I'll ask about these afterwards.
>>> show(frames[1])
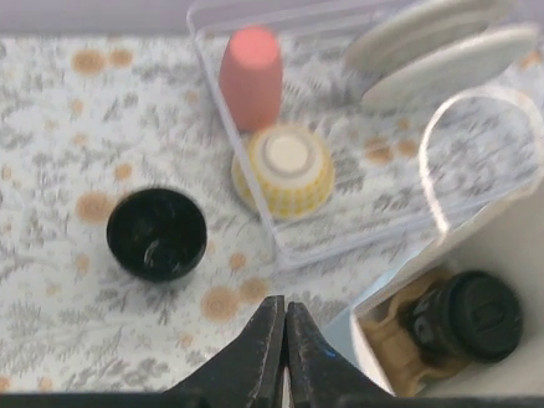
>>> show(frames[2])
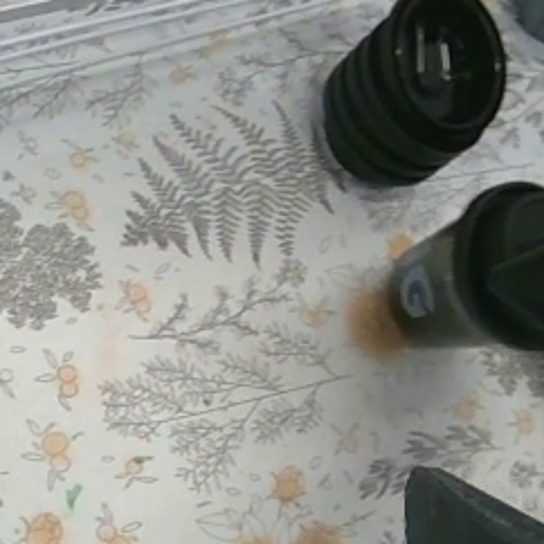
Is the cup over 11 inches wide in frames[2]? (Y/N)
N
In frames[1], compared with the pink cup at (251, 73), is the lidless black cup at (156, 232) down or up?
down
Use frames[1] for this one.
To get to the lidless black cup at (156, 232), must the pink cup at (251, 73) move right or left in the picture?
left
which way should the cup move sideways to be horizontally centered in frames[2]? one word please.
left
